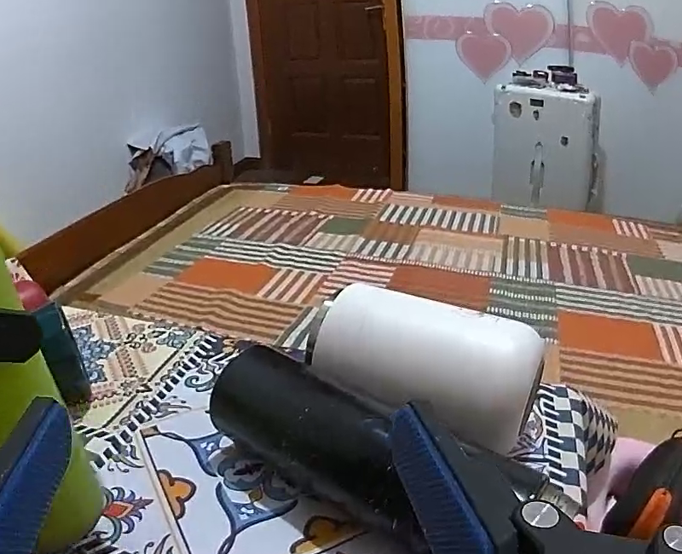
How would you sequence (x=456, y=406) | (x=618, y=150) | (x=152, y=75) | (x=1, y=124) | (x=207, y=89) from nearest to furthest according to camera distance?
(x=456, y=406)
(x=1, y=124)
(x=618, y=150)
(x=152, y=75)
(x=207, y=89)

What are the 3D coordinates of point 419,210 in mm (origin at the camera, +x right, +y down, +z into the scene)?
(197, -164, 1302)

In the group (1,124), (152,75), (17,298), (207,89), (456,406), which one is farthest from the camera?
(207,89)

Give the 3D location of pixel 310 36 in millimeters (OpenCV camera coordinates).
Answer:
(-120, -1313, 2682)

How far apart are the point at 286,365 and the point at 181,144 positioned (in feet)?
6.224

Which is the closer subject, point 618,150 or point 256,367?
point 256,367

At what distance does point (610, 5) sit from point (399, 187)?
1.213 metres

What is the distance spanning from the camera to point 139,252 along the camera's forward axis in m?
1.085

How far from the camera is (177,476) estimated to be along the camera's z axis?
29.1cm

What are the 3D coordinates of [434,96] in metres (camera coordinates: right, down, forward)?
(0.408, -0.733, 2.078)

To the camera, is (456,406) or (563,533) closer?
(563,533)

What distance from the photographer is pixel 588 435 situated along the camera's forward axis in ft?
1.245

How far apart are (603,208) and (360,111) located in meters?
1.397

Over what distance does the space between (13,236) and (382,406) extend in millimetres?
1598

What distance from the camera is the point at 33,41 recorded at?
1.400m

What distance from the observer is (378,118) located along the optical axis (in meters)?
2.771

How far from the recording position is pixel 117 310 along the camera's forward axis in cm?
85.5

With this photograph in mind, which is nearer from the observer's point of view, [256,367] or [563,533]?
[563,533]

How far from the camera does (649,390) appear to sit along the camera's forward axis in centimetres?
64.0

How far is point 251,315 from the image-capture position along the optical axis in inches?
33.22

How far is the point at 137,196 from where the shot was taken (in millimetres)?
1147

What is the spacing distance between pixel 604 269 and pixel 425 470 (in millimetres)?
1038

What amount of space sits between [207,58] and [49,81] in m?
1.167
